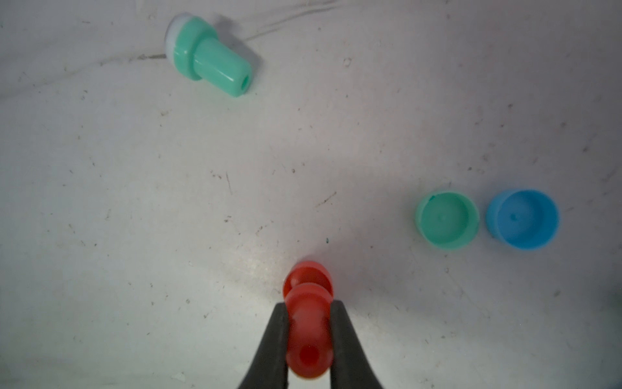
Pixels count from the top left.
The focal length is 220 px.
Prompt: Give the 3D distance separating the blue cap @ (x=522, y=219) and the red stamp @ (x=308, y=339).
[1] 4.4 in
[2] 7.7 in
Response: [1] 4.4 in

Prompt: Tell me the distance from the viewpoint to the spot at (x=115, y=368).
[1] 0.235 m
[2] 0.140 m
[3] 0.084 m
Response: [2] 0.140 m

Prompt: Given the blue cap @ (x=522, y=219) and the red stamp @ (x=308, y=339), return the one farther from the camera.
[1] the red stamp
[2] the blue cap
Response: [2] the blue cap

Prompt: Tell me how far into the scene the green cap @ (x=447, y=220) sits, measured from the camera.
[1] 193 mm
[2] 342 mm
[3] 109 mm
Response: [3] 109 mm

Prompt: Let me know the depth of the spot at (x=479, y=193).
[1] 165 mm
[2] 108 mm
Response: [2] 108 mm

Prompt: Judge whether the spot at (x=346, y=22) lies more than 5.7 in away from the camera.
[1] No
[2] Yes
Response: [1] No

